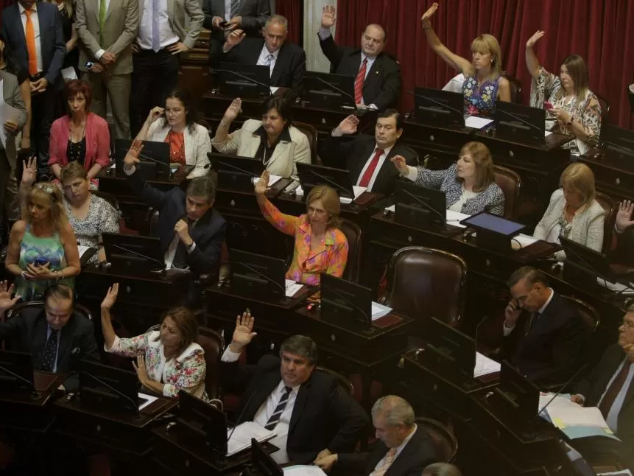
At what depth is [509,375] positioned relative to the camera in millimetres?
9157

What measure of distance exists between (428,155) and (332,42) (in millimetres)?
2477

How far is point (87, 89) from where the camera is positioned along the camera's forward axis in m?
14.3

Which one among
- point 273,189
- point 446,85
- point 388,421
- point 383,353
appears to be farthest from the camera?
point 446,85

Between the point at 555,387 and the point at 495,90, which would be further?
the point at 495,90

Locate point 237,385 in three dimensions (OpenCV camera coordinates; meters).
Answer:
(-0.40, 0.74, 10.31)

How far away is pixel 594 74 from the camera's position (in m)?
15.4

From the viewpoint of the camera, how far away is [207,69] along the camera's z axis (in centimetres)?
1762

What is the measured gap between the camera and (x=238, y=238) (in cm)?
1344

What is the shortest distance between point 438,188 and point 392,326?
2.86 meters

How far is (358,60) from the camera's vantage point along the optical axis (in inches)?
631

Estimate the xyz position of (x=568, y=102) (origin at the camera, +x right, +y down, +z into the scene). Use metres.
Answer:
(1.73, -0.93, 14.01)

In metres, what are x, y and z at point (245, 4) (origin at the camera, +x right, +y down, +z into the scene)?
(-0.59, -1.92, 16.77)

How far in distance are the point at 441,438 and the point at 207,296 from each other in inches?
107

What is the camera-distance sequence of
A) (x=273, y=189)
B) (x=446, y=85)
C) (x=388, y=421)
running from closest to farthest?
(x=388, y=421)
(x=273, y=189)
(x=446, y=85)

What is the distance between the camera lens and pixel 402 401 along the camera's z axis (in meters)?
8.88

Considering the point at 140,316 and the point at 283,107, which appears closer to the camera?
the point at 140,316

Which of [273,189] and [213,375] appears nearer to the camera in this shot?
[213,375]

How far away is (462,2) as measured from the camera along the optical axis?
1677cm

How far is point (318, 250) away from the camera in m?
11.8

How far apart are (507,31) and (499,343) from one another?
5.34m

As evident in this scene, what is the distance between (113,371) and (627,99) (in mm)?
6732

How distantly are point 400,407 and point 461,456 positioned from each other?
39.9 inches
